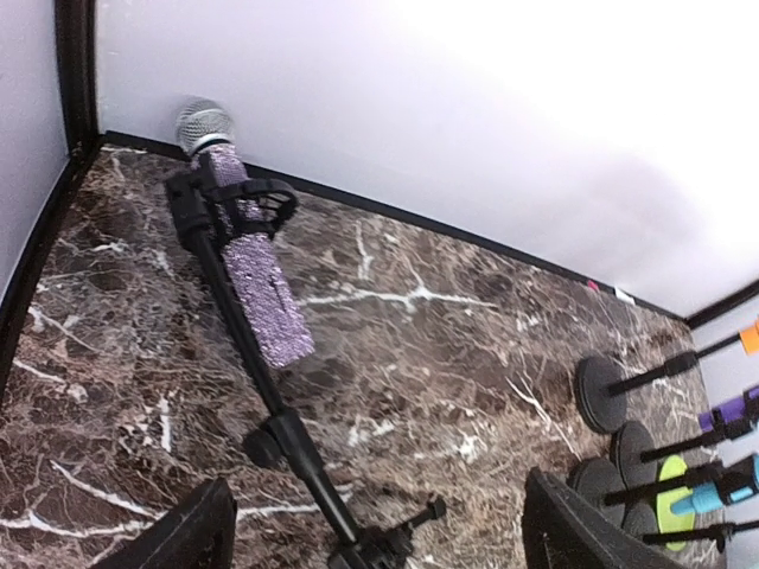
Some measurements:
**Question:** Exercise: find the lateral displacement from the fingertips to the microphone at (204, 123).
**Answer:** Left: 13.8 cm

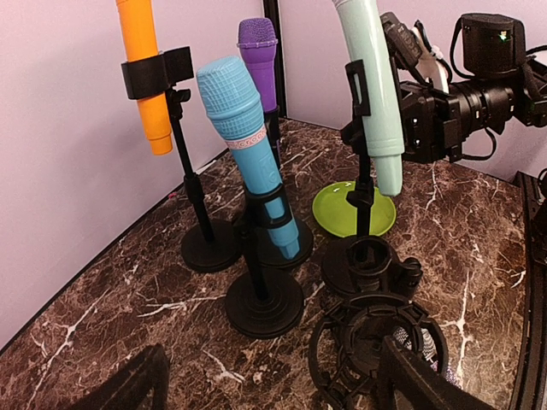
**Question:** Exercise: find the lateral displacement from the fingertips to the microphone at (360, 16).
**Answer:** Right: 6.7 cm

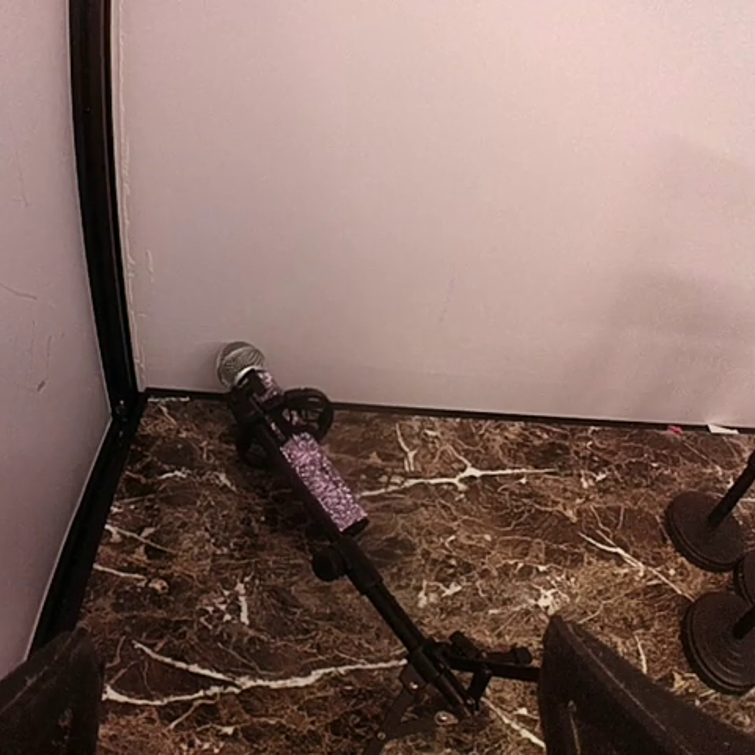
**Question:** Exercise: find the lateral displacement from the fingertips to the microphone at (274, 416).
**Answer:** Left: 3.4 cm

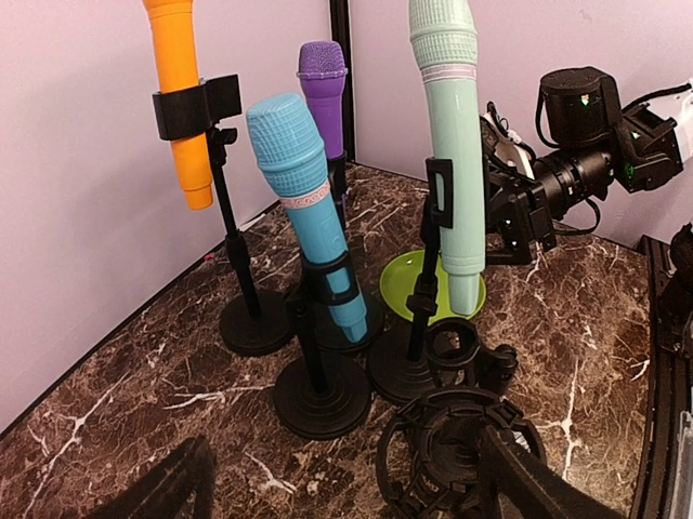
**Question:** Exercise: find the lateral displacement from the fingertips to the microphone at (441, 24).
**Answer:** Right: 6.0 cm

